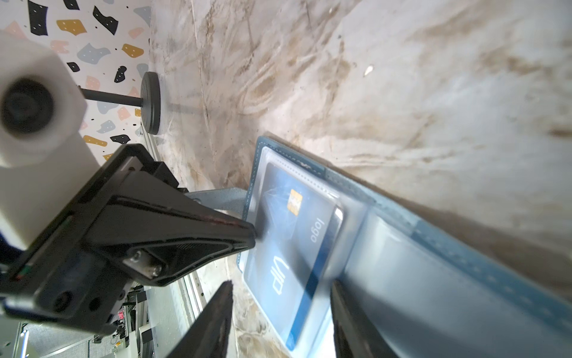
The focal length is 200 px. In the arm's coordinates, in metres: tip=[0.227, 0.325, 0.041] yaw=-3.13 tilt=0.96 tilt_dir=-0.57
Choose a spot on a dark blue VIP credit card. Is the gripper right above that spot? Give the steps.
Dark blue VIP credit card: pixel (296, 223)
Spot straight below the gripper: (297, 283)
Gap right in the image ≈ 0.000 m
Gap up in the image ≈ 0.028 m
Image right, in the arm's axes = (cos(yaw), sin(yaw)) = (cos(-3.13), sin(-3.13)) = (-1.000, -0.012)
Image up, in the arm's axes = (-sin(yaw), cos(yaw)) = (0.012, -1.000)
Move = gap right × image right + gap up × image up = 0.000 × (-1.000, -0.012) + 0.028 × (0.012, -1.000) = (0.000, -0.028) m
Goal = tip + move = (0.227, 0.325) + (0.000, -0.028) = (0.227, 0.297) m
Length of the move = √(0.000² + (-0.028)²) = 0.028 m
Lined up (within 0.02 m)? 0.028 ≥ 0.02, so no
